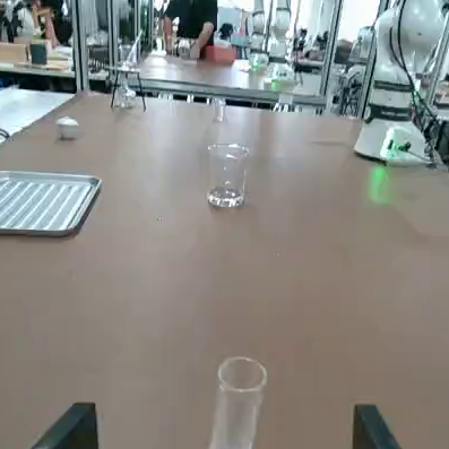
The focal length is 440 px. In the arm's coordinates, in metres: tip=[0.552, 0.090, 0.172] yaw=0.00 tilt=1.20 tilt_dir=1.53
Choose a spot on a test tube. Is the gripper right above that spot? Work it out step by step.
Test tube: pixel (242, 374)
Spot straight below the gripper: (227, 409)
Gap right in the picture ≈ 0.005 m
Gap up in the picture ≈ 0.016 m
Picture right, in the arm's axes = (cos(yaw), sin(yaw)) = (cos(0.00), sin(0.00)) = (1.000, 0.000)
Picture up, in the arm's axes = (-sin(yaw), cos(yaw)) = (0.000, 1.000)
Move = gap right × picture right + gap up × picture up = 0.005 × (1.000, 0.000) + 0.016 × (0.000, 1.000) = (0.005, 0.016) m
New position = tip + move = (0.552, 0.090) + (0.005, 0.016) = (0.557, 0.106) m
Distance to move = √(0.005² + 0.016²) = 0.017 m
Lined up (within 0.02 m)? 0.017 < 0.02, so yes
